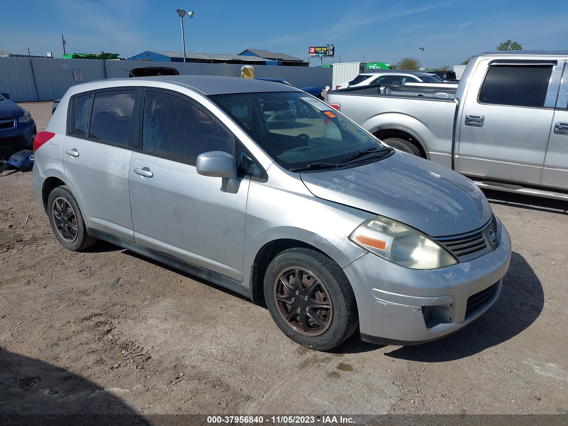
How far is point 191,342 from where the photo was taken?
3.19 m

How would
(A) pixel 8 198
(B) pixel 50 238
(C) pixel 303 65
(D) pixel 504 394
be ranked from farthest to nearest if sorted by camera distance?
(C) pixel 303 65, (A) pixel 8 198, (B) pixel 50 238, (D) pixel 504 394

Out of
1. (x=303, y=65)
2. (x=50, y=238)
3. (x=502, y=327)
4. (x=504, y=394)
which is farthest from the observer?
(x=303, y=65)

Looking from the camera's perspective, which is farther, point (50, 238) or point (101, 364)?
point (50, 238)

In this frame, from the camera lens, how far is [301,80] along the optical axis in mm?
45000

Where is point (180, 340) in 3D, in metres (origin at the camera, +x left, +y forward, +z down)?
(0.76, 3.22, 0.94)

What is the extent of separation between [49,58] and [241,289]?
30908mm

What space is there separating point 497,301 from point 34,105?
27174 mm

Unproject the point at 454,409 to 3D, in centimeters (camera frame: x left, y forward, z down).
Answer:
(-98, 253, 113)

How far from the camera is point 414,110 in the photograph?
6.35m

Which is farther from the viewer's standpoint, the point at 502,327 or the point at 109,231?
the point at 109,231

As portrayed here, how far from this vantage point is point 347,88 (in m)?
8.40

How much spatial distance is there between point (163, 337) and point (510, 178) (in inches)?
190

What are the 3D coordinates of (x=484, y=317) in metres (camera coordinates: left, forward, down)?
(-1.58, 3.47, 0.83)

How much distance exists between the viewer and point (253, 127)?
3375 mm

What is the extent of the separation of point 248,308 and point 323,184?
4.44 ft

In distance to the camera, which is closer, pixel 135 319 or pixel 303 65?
pixel 135 319

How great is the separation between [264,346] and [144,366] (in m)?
0.82

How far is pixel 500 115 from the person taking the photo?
5754 mm

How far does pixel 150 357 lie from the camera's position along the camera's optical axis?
9.94 feet

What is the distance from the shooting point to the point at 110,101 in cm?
411

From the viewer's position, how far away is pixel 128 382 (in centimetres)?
277

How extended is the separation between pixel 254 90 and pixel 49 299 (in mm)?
2547
